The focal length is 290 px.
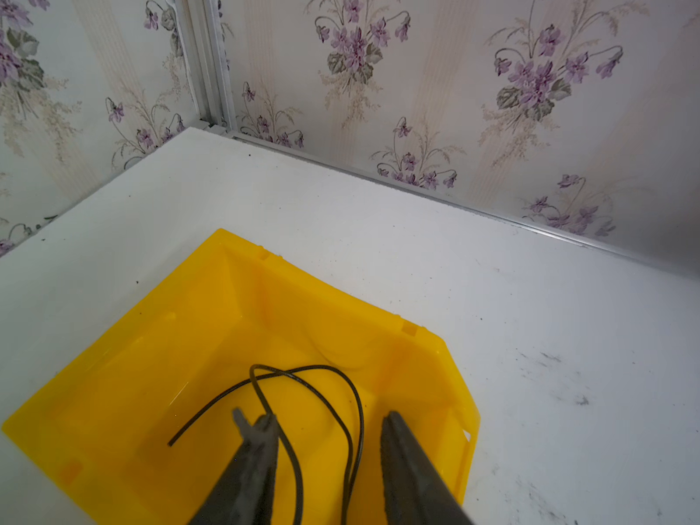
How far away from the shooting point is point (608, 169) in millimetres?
370

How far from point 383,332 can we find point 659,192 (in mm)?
421

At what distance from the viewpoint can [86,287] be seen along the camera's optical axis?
221mm

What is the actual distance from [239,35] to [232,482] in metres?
0.479

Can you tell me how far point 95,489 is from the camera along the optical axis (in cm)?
9.8

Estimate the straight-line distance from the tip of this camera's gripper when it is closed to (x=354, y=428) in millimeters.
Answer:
104

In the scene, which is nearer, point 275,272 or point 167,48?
point 275,272

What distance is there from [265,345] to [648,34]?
1.418 ft

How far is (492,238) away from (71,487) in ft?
1.143

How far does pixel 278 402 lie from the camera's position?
18.9 cm

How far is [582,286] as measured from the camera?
298 mm

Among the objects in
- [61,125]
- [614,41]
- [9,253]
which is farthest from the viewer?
[614,41]

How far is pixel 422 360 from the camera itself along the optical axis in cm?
15.0

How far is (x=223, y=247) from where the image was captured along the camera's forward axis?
166mm

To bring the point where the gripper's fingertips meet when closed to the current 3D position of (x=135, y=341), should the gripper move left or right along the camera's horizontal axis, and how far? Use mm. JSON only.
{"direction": "left", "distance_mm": 94}

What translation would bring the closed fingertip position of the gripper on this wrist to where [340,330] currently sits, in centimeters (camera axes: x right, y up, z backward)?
(0.0, 1.2, -7.7)

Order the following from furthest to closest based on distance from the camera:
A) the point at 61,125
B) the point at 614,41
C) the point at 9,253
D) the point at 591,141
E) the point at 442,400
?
the point at 591,141 → the point at 614,41 → the point at 61,125 → the point at 9,253 → the point at 442,400

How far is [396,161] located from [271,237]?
0.795 feet

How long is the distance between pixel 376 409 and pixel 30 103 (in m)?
0.382

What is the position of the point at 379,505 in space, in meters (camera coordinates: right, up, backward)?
(0.015, -0.124, -0.163)

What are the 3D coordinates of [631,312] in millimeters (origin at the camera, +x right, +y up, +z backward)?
(253, -42, -286)

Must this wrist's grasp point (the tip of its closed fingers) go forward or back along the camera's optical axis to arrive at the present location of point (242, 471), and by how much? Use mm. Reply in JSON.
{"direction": "back", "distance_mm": 28}

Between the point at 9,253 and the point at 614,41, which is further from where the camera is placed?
the point at 614,41

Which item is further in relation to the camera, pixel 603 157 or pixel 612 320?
pixel 603 157

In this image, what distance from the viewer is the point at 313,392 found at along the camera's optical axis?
0.641 ft

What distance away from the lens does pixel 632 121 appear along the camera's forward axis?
0.336m

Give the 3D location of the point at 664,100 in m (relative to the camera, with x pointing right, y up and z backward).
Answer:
(0.316, 0.153, -0.318)
